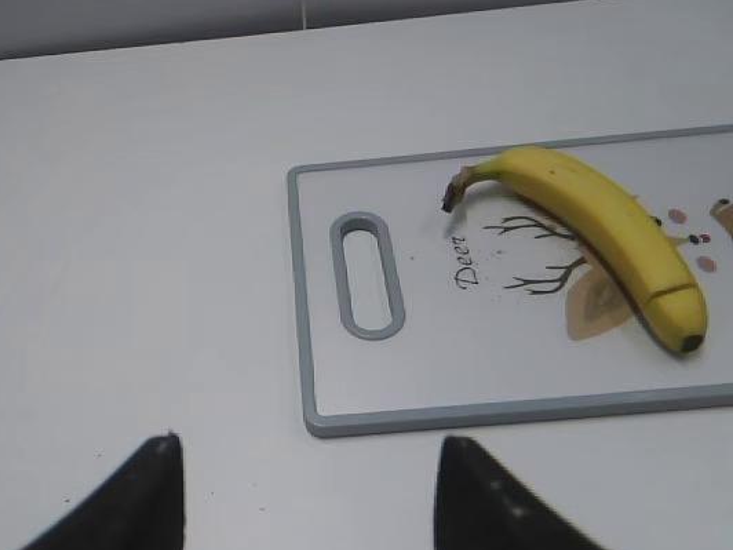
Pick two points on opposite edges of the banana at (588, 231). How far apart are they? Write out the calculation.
Real size ≈ 16.2 cm
Opposite edges: (479, 164), (706, 305)
Size in the image = √((706 - 479)² + (305 - 164)²) = 267 px
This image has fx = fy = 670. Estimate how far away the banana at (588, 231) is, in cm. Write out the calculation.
Depth = focal length · real size / size in the image = 670 · 16.2 / 267 = 40.7 cm
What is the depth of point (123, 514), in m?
0.09
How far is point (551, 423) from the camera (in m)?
0.37
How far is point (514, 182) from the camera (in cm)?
45.7
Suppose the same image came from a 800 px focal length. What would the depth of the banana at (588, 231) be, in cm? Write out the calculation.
Depth = focal length · real size / size in the image = 800 · 16.2 / 267 = 48.5 cm
